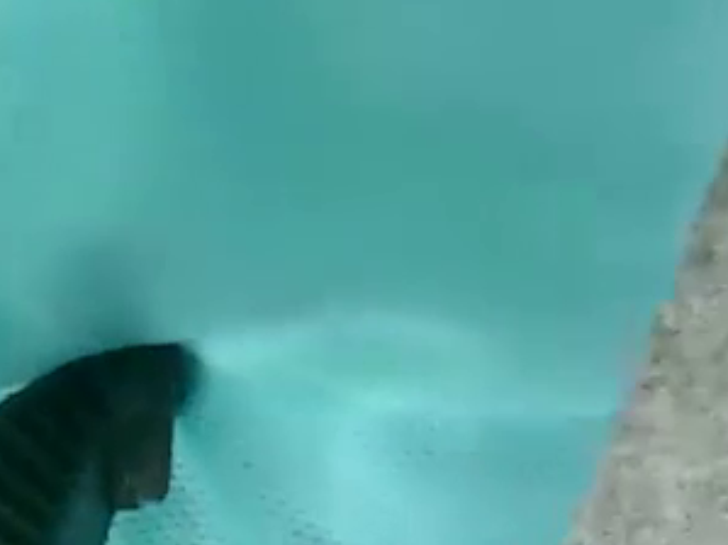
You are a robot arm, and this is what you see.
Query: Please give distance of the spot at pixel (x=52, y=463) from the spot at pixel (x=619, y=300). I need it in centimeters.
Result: 6.7 cm
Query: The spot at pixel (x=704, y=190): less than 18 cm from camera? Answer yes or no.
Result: yes
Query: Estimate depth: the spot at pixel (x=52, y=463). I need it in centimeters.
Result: 10.5 cm
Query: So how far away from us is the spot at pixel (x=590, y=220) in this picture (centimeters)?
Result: 12.4 cm
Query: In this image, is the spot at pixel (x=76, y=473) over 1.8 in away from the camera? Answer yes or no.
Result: yes
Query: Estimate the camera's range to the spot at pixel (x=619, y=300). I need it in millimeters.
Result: 133 mm
